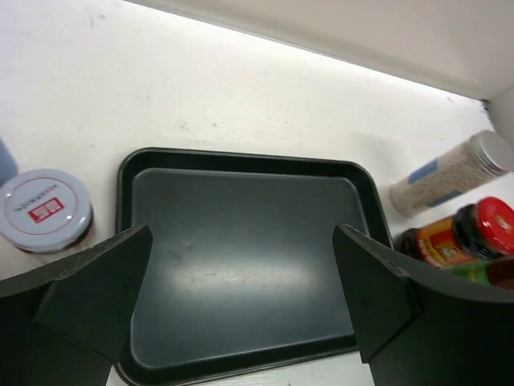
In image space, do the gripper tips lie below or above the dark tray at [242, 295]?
The gripper tips appear above the dark tray at [242, 295] in the photo.
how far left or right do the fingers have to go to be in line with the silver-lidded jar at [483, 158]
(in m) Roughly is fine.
Around 0.27 meters right.
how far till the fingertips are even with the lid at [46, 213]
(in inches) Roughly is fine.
2 inches forward.
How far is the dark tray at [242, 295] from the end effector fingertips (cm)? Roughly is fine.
Around 21 centimeters, I'd say.
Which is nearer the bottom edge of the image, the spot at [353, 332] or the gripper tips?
The spot at [353, 332] is closer to the bottom edge than the gripper tips.
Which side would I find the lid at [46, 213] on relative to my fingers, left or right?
Left, no doubt.
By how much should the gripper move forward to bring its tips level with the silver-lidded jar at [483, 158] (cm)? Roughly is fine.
I'd say 18 centimeters.
